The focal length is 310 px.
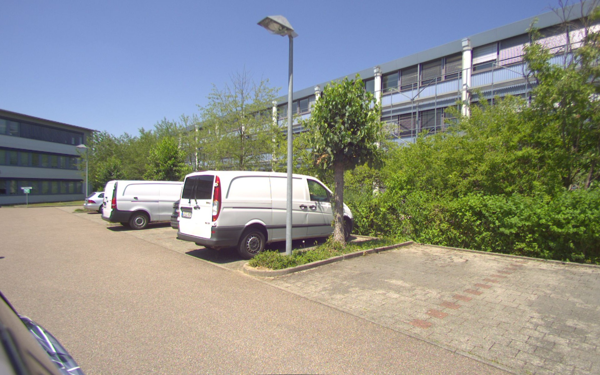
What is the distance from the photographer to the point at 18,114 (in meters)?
34.3

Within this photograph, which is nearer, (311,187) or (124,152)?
(311,187)

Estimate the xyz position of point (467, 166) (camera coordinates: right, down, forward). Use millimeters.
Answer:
(4775, -540, 8617)

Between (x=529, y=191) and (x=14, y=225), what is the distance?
20008 millimetres

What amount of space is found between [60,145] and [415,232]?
46.6 metres

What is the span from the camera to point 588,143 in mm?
8601

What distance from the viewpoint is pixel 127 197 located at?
11.7 m

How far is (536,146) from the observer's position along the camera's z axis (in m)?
8.13

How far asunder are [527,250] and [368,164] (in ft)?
12.9

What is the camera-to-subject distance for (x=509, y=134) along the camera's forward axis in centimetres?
783

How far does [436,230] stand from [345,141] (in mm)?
3643

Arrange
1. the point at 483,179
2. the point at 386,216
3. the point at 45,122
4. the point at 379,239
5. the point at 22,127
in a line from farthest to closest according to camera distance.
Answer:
1. the point at 45,122
2. the point at 22,127
3. the point at 386,216
4. the point at 379,239
5. the point at 483,179

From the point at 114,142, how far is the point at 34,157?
11.1 metres

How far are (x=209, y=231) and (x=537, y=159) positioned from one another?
7.89m

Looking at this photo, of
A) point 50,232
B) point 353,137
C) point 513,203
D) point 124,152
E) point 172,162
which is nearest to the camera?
point 353,137

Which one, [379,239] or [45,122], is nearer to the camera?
[379,239]

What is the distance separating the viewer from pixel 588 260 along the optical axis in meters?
6.26

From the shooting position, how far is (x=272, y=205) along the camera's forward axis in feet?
23.0

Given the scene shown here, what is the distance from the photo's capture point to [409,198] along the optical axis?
9.24m

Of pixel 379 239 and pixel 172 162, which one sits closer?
pixel 379 239

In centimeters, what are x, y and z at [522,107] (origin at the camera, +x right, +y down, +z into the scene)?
(578, -194, 795)

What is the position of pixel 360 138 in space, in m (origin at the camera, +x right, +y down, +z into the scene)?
(1.31, -0.93, 6.26)

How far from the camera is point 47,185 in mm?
38692
